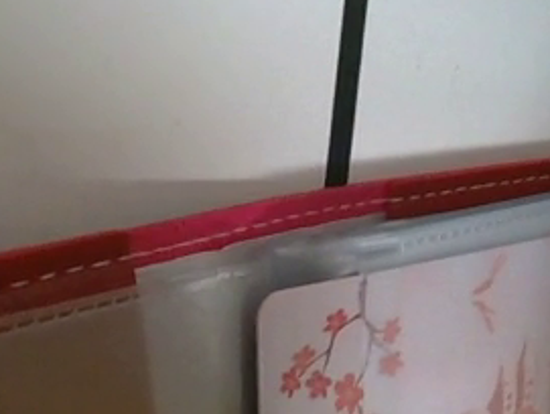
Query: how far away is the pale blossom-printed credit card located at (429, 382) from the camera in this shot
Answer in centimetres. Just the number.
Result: 11.5
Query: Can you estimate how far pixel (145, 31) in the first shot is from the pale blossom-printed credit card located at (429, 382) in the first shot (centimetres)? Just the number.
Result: 6.3
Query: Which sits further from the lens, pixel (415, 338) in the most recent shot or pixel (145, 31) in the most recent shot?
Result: pixel (415, 338) in the most recent shot
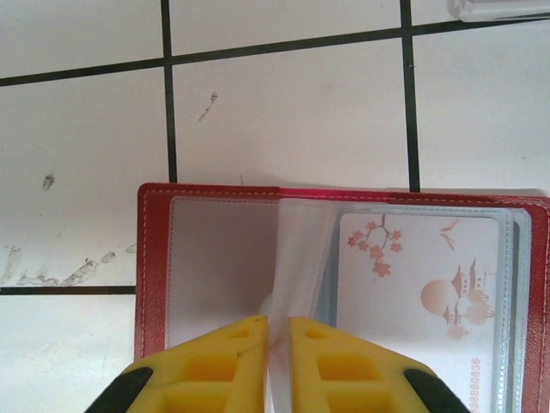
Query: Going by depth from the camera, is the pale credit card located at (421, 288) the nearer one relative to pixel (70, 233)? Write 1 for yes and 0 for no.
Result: 1
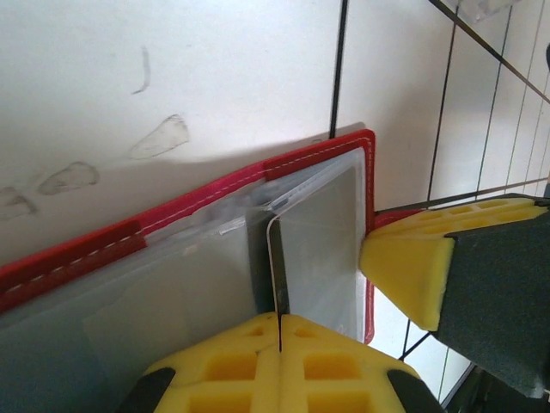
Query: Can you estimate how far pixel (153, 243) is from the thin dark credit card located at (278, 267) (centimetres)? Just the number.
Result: 3.3
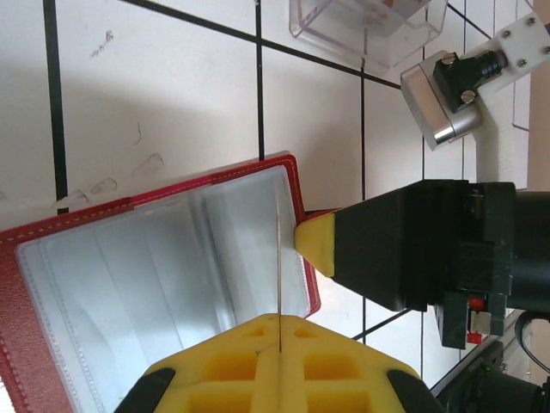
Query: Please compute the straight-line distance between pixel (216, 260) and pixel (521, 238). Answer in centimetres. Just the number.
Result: 13.6
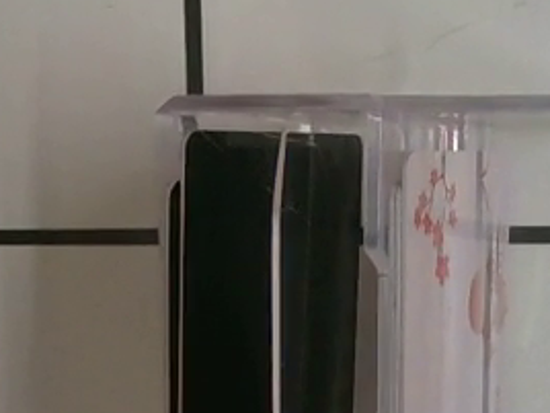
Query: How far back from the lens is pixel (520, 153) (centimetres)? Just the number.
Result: 17.4
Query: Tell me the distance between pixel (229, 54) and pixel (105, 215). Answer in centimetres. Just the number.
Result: 4.7
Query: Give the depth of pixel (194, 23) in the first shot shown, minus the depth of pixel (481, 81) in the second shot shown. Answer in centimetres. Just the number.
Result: -3.2
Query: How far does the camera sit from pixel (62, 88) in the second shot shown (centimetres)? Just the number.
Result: 15.7
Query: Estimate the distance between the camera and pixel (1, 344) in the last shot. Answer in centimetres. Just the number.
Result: 19.9
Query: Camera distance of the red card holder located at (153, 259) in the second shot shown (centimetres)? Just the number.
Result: 14.3
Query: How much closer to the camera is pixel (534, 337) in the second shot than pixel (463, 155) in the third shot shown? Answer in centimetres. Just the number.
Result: 10.7
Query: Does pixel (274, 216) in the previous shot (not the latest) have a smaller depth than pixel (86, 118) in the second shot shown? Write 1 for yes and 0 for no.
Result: 0
